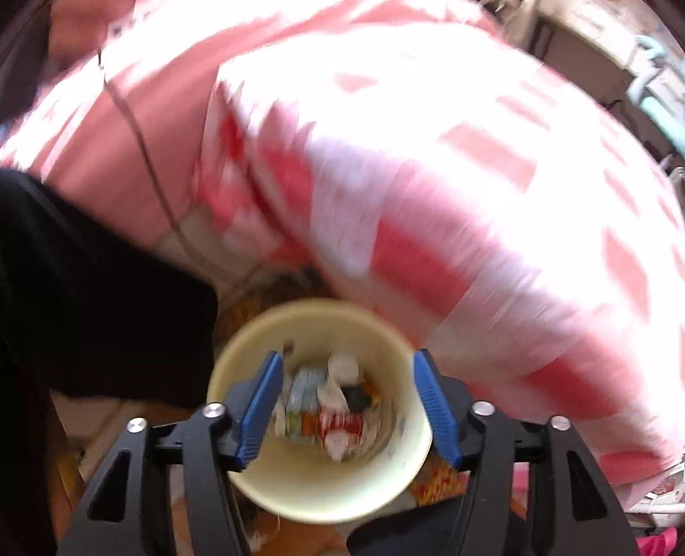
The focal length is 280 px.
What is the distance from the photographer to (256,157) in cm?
15.5

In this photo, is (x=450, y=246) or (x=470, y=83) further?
(x=470, y=83)

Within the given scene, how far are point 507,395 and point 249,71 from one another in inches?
9.83

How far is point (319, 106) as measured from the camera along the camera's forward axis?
12.1 cm

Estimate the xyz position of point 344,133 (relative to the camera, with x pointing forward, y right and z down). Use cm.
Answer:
(11.2, 0.1, -6.5)

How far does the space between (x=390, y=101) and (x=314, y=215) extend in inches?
3.07

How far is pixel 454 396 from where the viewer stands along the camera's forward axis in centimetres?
7.9

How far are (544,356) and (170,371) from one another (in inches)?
13.57

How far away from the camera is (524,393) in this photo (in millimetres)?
96

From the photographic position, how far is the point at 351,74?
0.147 metres

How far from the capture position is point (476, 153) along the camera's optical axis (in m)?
0.112

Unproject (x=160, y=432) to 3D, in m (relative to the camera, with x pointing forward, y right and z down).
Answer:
(0.065, -0.060, 0.049)

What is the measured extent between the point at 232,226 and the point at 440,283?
193 mm

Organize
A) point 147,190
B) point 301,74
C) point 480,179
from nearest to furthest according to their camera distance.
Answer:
point 480,179 → point 301,74 → point 147,190

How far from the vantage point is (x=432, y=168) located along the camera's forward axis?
103 millimetres

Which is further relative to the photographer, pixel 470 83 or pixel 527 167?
pixel 470 83

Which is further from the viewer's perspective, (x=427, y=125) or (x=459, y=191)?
(x=427, y=125)

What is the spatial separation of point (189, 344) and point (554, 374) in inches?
13.97

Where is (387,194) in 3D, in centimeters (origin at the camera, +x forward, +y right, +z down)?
(10.3, 1.8, -3.3)

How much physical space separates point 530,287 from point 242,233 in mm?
221

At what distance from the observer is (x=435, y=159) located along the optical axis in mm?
106

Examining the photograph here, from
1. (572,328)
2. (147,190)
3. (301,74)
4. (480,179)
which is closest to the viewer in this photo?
(572,328)

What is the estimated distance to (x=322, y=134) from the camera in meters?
0.114
